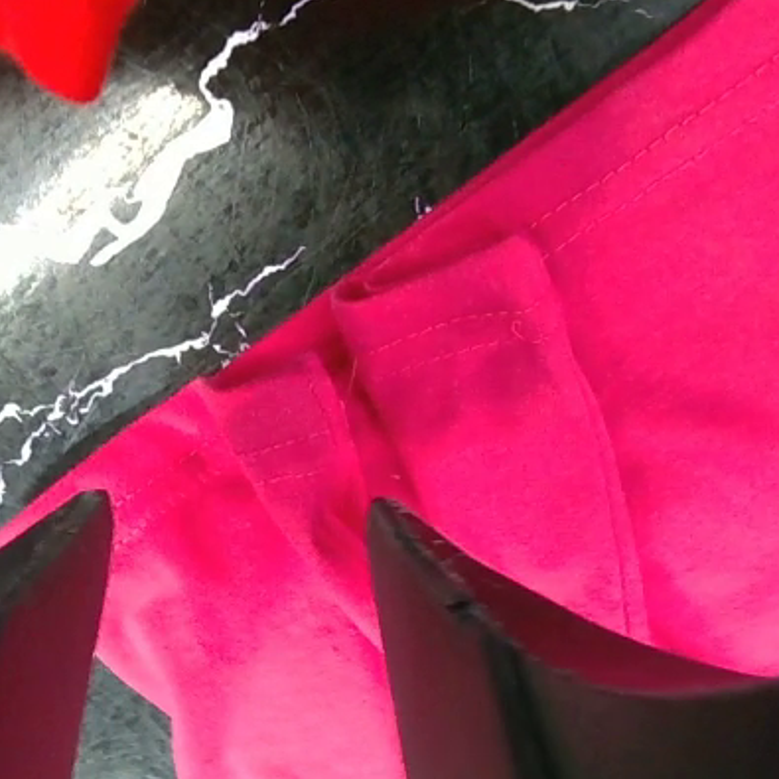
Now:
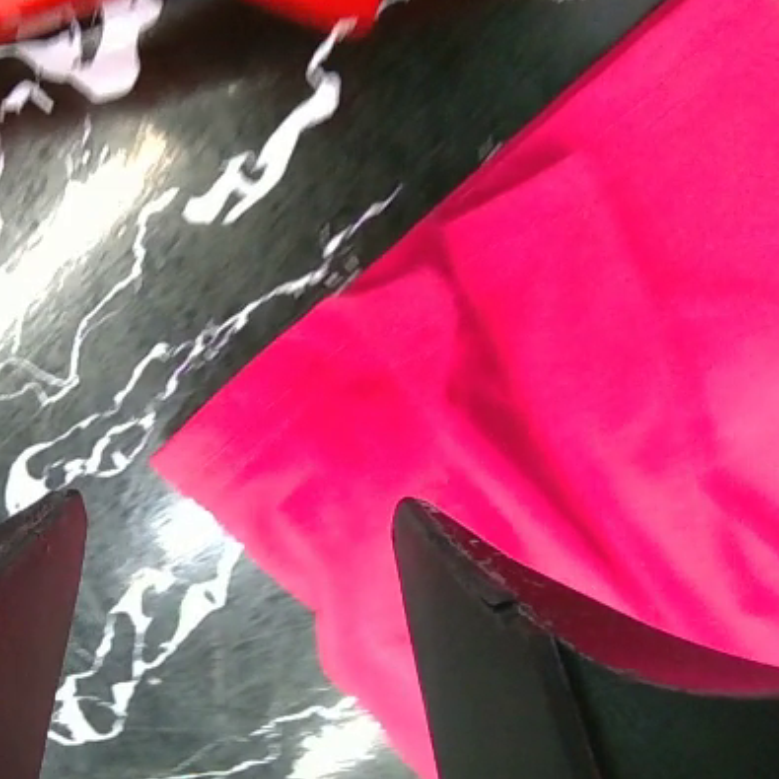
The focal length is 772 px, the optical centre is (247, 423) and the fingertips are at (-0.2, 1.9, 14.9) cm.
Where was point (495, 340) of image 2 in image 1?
[403, 447]
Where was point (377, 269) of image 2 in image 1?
[270, 344]
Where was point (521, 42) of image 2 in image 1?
[476, 67]
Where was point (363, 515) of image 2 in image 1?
[228, 637]
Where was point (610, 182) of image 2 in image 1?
[560, 273]
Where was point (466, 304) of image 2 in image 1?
[368, 402]
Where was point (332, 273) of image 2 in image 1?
[215, 342]
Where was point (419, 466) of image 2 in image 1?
[294, 592]
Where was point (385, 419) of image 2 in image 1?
[258, 533]
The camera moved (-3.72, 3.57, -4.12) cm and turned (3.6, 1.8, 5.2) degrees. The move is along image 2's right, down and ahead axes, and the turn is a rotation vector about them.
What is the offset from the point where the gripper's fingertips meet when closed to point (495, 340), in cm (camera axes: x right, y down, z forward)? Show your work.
In image 1: (403, 447)
Lens distortion: small
Corrected for the turn = (403, 447) rotated by (-3.6, -1.8, -5.2) degrees = (382, 482)
Parallax in y = 482 - 340 = 142 px
Pixels from centre = 482 - 423 = 59 px
Depth = (focal length * move down - pixels from centre * move ahead) / parallax = (772 * 3.57 - 59 * (-4.12)) / 142 = (2756.04 - (-243.08)) / 142 = 2999.12 / 142 = 21.1 cm
Right of the camera = (x - centre x) * depth / focal length = (495 - 247) * 21.1 / 772 = 6.8 cm
Down from the camera = (y - centre y) * depth / focal length = (340 - 423) * 21.1 / 772 = -2.3 cm
Offset = (right, down, depth) - fingertips = (6.8, -2.3, 21.1) - (-0.2, 1.9, 14.9) = (7.0, -4.2, 6.2) cm
Is that point where the fingertips would close? no
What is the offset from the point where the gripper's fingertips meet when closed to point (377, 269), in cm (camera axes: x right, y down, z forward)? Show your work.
In image 1: (270, 344)
Lens distortion: small
Corrected for the turn = (270, 344) rotated by (-3.6, -1.8, -5.2) degrees = (241, 392)
Parallax in x = 241 - 377 = -136 px
Pixels from centre = 241 - 247 = -6 px
Depth = (focal length * move right - pixels from centre * move ahead) / parallax = (772 * (-3.72) - (-6) * (-4.12)) / (-136) = (-2871.84 - 24.72) / (-136) = -2896.56 / (-136) = 21.3 cm
Right of the camera = (x - centre x) * depth / focal length = (377 - 247) * 21.3 / 772 = 3.6 cm
Down from the camera = (y - centre y) * depth / focal length = (269 - 423) * 21.3 / 772 = -4.2 cm
Offset = (right, down, depth) - fingertips = (3.6, -4.2, 21.3) - (-0.2, 1.9, 14.9) = (3.8, -6.1, 6.4) cm
Is that point where the fingertips would close? no
